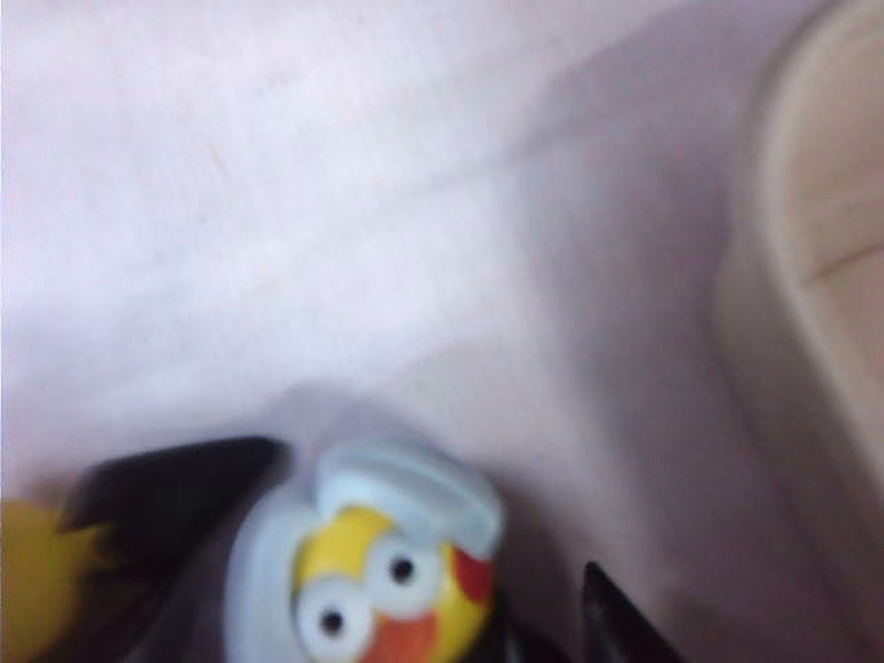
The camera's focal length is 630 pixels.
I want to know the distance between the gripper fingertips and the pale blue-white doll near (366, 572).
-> 0.6 centimeters
